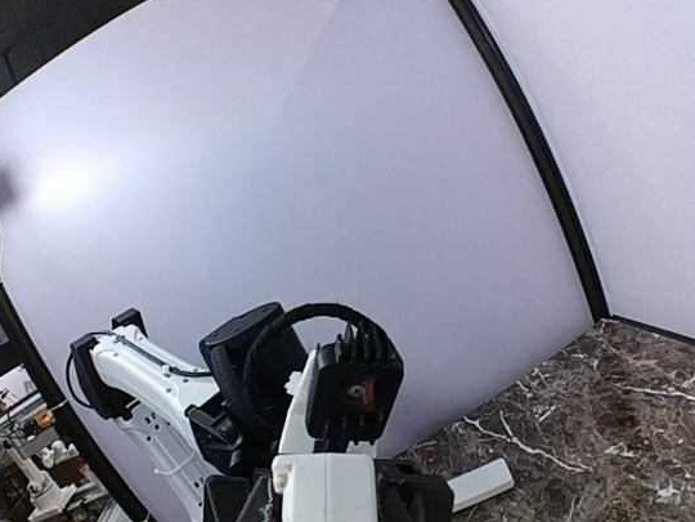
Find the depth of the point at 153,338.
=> About 68.9 cm
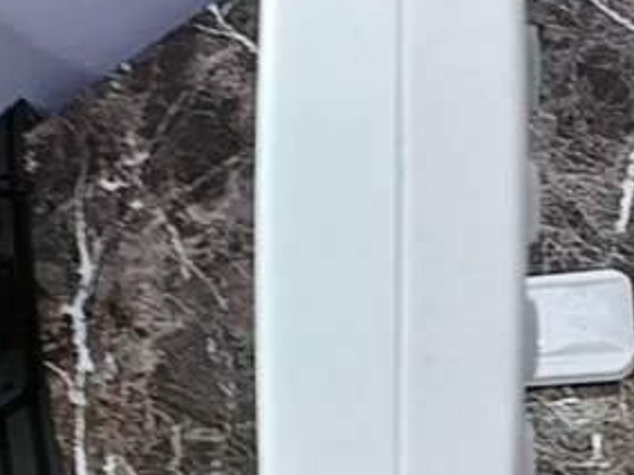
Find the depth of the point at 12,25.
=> About 60.2 cm
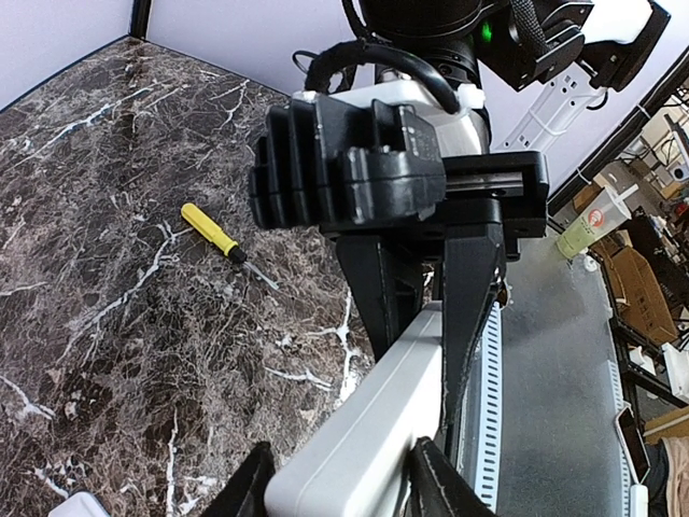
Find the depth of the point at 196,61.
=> About 60.7 cm
